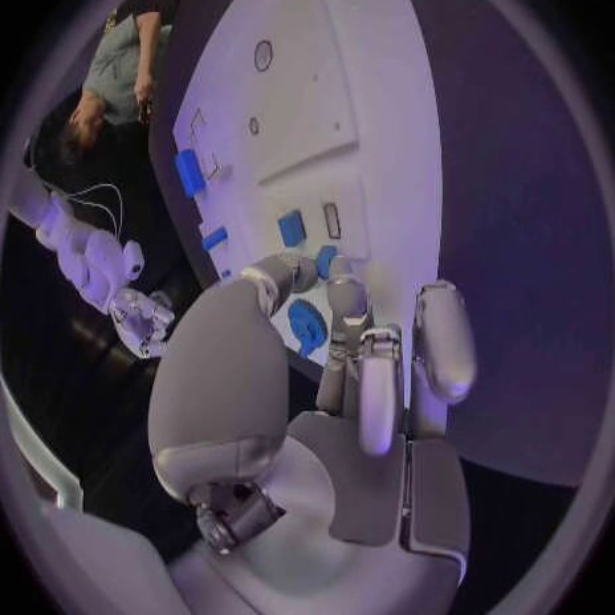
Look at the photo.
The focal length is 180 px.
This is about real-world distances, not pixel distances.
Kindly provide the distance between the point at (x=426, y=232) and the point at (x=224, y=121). 21.5 centimeters.
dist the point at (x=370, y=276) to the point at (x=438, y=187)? 8.1 centimeters.
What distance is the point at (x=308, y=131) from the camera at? 10.7 centimeters.
